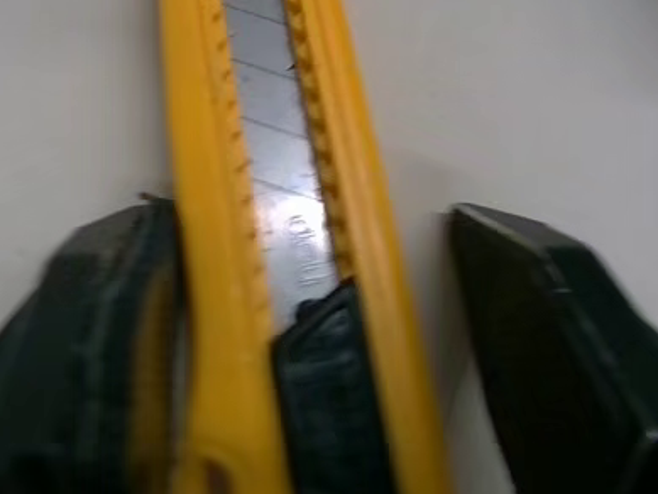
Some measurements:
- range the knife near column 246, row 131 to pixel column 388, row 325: 3 cm
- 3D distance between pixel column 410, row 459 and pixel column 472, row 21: 7 cm
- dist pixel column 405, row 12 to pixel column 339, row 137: 3 cm
